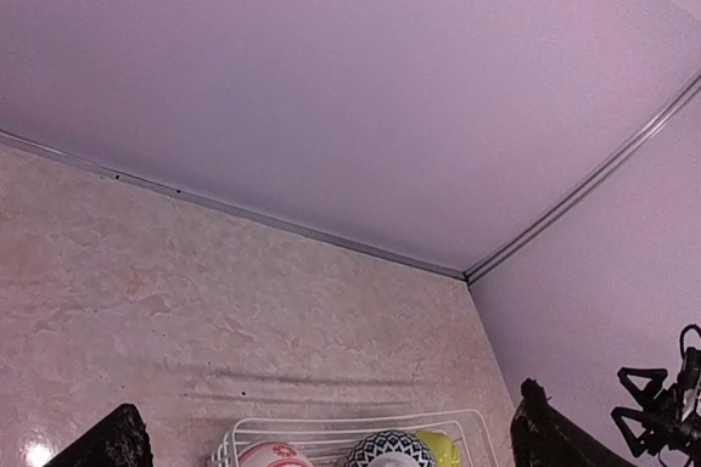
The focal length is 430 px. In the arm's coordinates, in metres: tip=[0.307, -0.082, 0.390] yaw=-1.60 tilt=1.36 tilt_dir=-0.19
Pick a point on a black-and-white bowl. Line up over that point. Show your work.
Black-and-white bowl: pixel (390, 465)
Where the gripper would land: below the image
Error right in the image ≈ 0.286 m
Error up in the image ≈ 0.096 m
Image right, in the arm's axes = (cos(yaw), sin(yaw)) = (cos(-1.60), sin(-1.60)) = (-0.029, -1.000)
Image up, in the arm's axes = (-sin(yaw), cos(yaw)) = (1.000, -0.029)
Move = error right · image right + error up · image up = 0.286 · (-0.029, -1.000) + 0.096 · (1.000, -0.029) = (0.088, -0.289) m
New position = tip + move = (0.307, -0.082) + (0.088, -0.289) = (0.395, -0.371) m
Length of the move = √(0.088² + (-0.289)²) = 0.302 m
Lined up before the move (within 0.02 m)? 0.302 ≥ 0.02, so no
